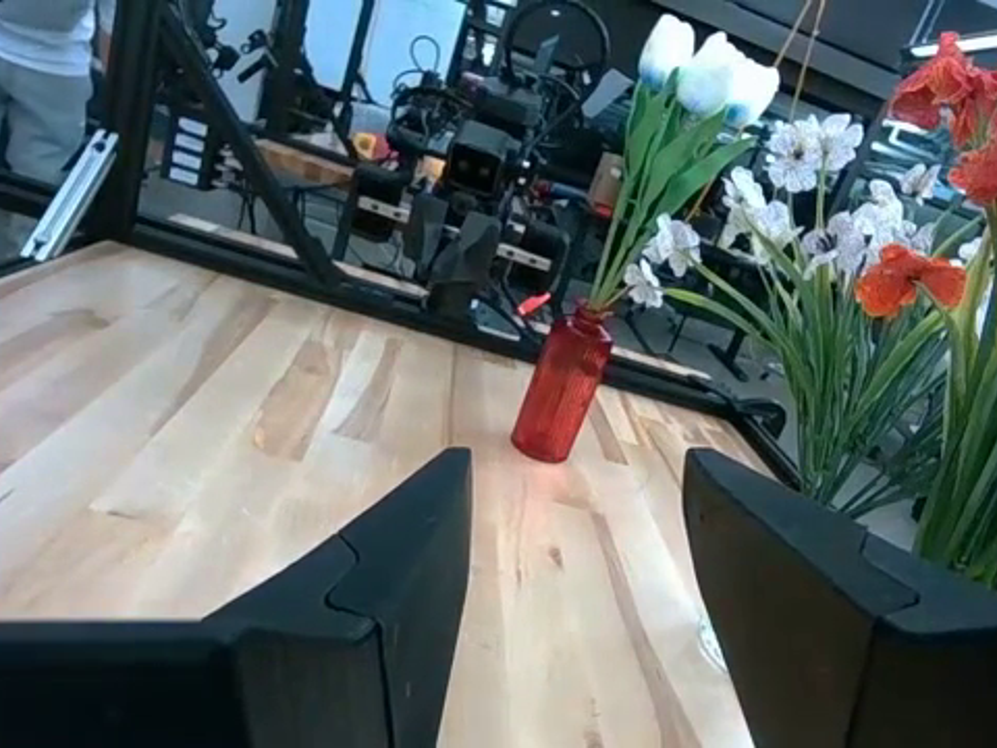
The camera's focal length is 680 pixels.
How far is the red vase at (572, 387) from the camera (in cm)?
54.4
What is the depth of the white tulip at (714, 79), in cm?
45.8
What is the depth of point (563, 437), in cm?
55.5
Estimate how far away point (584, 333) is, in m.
0.530
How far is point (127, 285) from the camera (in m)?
0.572
